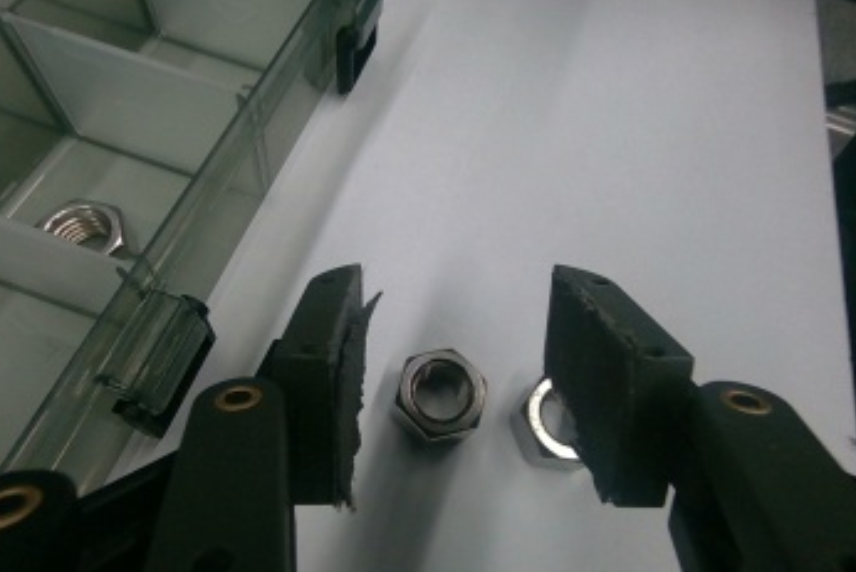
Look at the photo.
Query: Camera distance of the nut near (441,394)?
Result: About 0.137 meters.
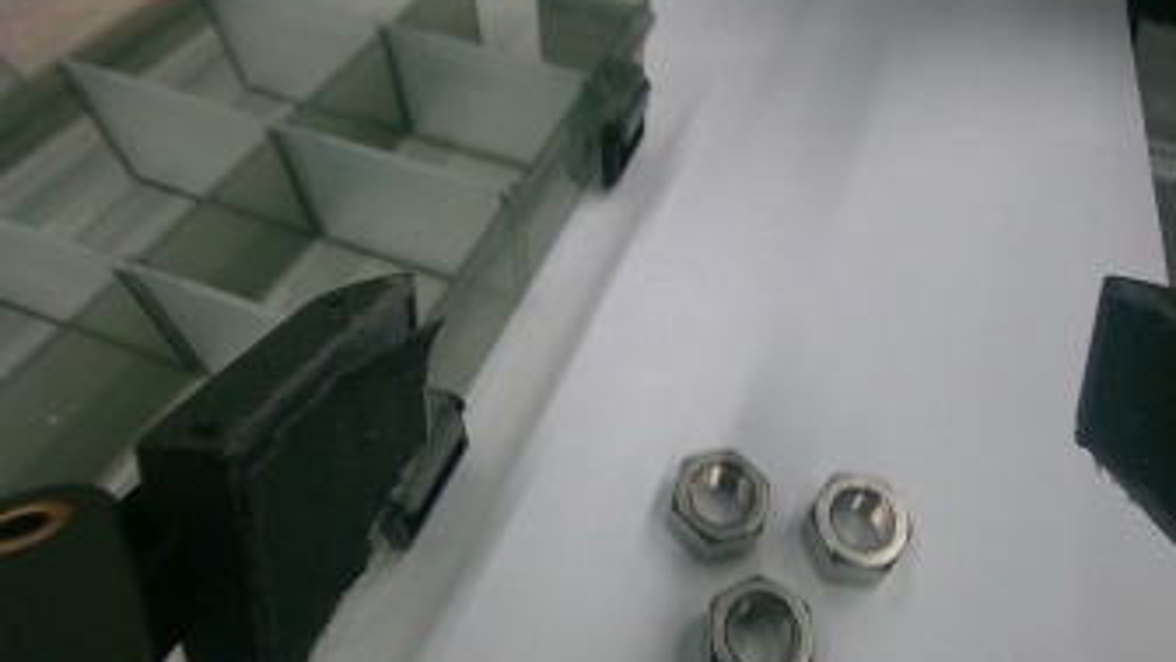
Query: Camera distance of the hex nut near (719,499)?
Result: About 0.175 meters.
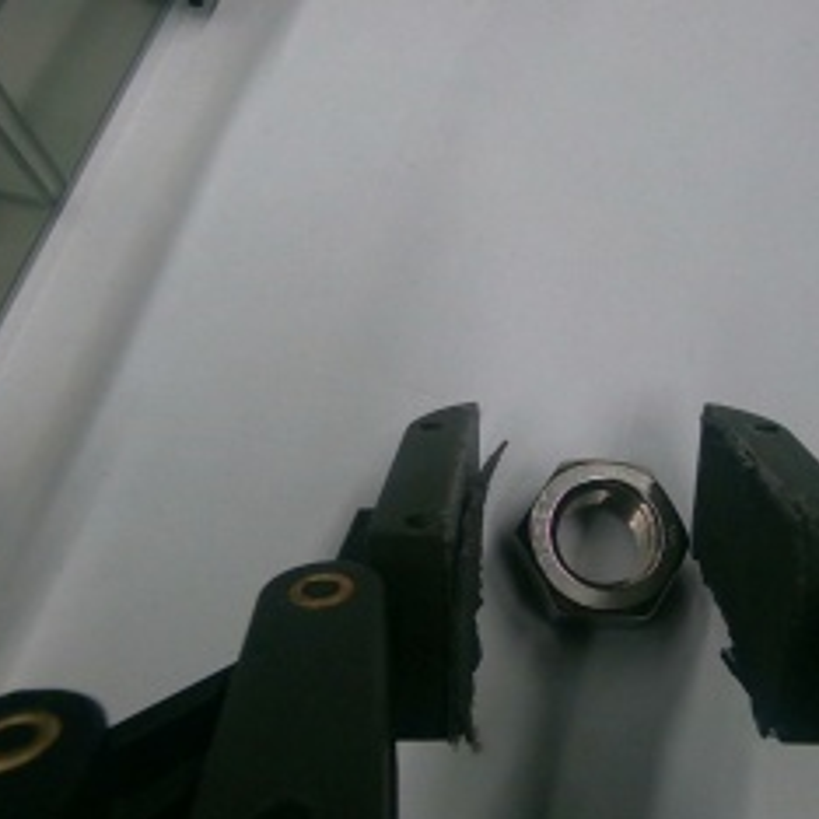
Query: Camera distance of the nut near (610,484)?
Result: About 0.094 meters.
